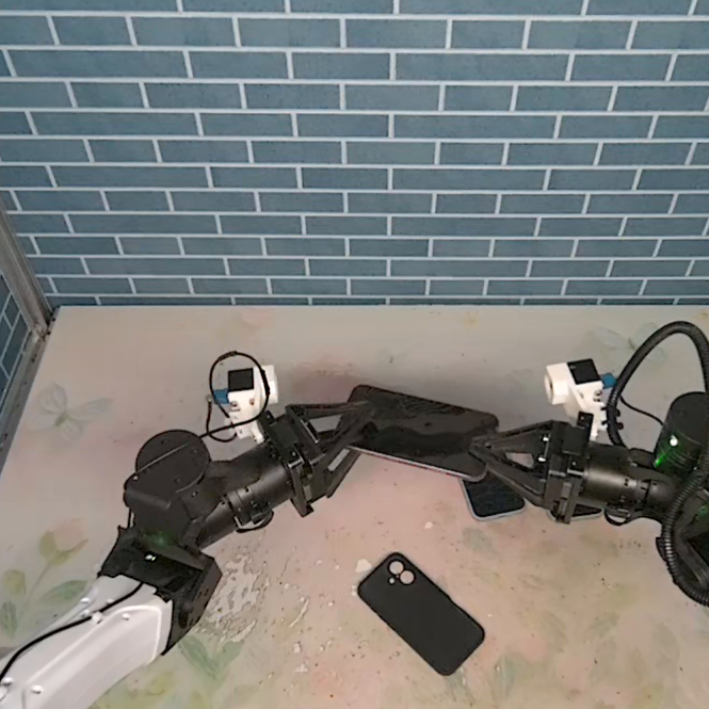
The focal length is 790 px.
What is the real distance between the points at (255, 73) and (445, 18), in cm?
24.1
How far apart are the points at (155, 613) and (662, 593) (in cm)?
62.4
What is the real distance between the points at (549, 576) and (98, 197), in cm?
80.2
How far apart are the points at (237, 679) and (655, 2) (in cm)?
90.7
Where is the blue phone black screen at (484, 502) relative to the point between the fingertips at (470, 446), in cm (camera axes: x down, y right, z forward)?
9.5, 4.9, 28.4
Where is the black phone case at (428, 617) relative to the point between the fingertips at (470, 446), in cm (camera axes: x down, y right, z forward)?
21.9, -2.8, 20.8
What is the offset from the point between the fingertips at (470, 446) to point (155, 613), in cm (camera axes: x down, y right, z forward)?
11.6, -25.1, -12.9
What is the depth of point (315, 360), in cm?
118.5
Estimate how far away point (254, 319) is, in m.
1.236
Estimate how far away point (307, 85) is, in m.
0.976
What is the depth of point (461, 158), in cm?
105.5
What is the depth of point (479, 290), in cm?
124.6
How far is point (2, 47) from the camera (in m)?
0.942
